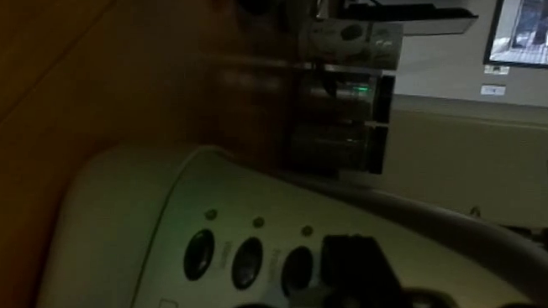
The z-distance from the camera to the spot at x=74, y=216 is 206 millimeters.
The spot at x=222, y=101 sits 382 millimeters from the camera.
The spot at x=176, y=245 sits 191 millimeters from the camera.
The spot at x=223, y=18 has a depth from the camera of 368 millimeters.
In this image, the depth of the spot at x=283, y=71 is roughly 532 millimeters.
